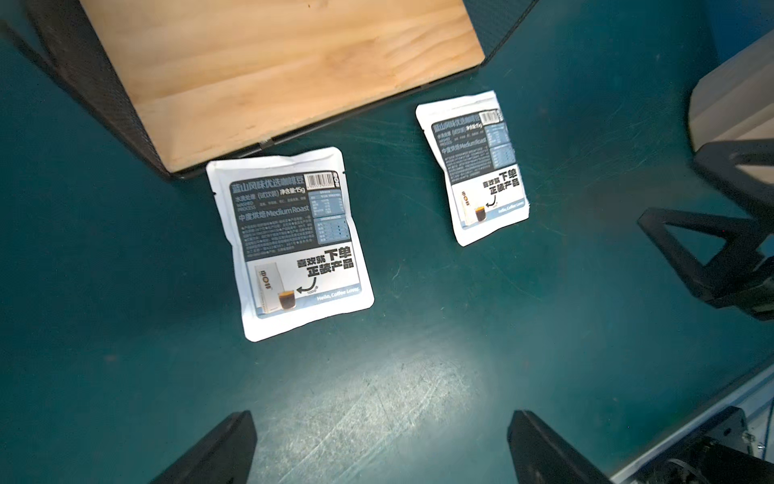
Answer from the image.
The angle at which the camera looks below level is 72 deg.
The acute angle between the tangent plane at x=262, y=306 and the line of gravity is 83 deg.
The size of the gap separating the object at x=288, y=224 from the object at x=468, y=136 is 7.7 cm.
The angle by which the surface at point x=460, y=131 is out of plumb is 89 deg.
